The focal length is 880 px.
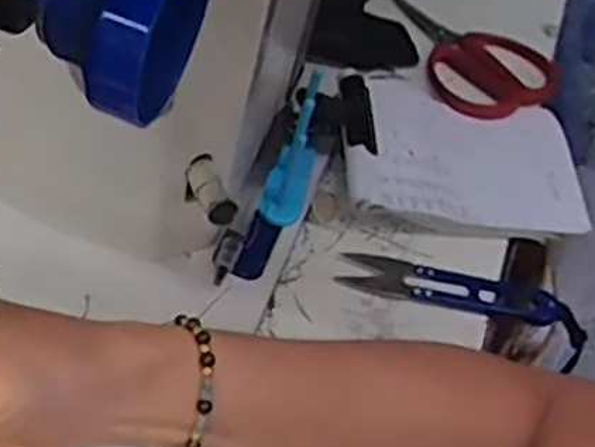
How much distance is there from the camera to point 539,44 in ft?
2.18

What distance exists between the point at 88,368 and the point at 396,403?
128 mm

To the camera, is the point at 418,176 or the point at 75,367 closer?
the point at 75,367

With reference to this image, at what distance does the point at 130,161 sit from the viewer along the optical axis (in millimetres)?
412

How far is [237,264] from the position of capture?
48.6cm

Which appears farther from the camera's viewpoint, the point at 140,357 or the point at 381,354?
the point at 381,354

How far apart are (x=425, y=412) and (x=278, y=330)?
154 mm

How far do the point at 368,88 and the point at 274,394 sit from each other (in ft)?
0.93

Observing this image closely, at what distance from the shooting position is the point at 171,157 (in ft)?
1.35

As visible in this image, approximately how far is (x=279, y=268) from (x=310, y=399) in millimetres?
190

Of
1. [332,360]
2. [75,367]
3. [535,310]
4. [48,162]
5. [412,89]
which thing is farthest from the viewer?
[412,89]

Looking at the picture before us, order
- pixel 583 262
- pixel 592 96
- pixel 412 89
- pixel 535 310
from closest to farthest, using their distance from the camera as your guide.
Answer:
pixel 535 310 → pixel 412 89 → pixel 583 262 → pixel 592 96

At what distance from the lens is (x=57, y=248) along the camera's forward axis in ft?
1.47

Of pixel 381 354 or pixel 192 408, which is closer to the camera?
pixel 192 408

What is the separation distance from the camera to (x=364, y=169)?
51.7 cm

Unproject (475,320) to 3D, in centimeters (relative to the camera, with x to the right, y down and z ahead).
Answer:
(9.8, 5.4, 49.0)

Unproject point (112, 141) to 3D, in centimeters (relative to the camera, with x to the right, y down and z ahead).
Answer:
(-8.7, -3.8, 40.5)

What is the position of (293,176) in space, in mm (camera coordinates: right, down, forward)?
(-2, -27, 519)

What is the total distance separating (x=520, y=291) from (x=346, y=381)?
0.625 feet

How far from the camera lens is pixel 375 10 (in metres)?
0.66

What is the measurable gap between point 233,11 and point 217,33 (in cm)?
1.0

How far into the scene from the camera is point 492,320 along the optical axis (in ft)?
1.61

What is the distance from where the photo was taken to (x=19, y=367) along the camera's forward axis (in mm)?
228
